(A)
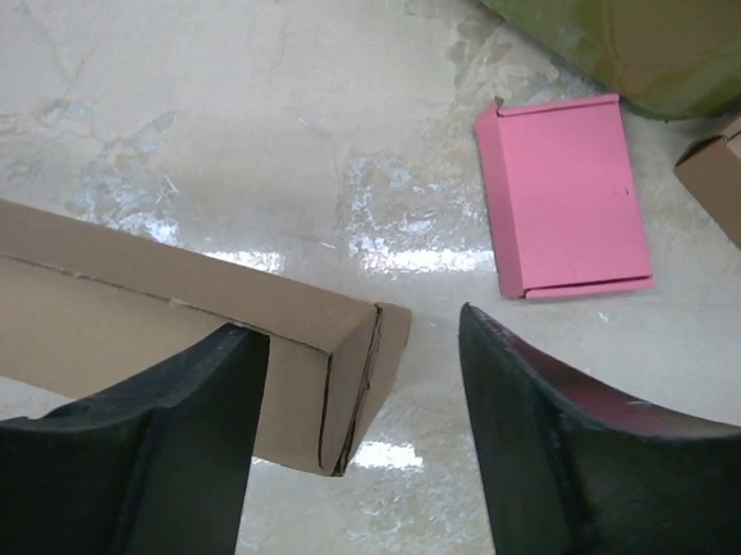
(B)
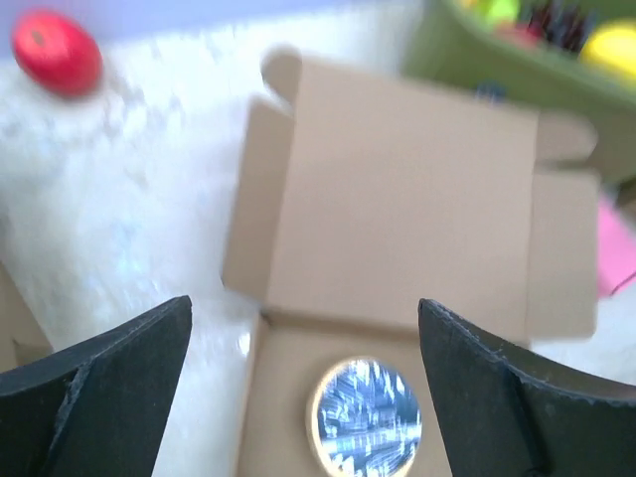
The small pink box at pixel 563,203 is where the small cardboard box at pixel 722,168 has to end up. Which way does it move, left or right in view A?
Left
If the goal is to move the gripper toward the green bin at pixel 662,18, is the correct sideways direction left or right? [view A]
Right
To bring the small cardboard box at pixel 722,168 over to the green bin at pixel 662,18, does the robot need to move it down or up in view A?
Up
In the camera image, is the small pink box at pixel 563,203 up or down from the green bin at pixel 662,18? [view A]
Down
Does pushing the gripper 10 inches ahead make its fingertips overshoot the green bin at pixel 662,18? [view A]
Yes
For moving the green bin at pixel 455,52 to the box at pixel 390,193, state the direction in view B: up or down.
Down
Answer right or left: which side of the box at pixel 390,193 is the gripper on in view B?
Left
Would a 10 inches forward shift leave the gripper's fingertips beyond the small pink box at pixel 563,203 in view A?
Yes
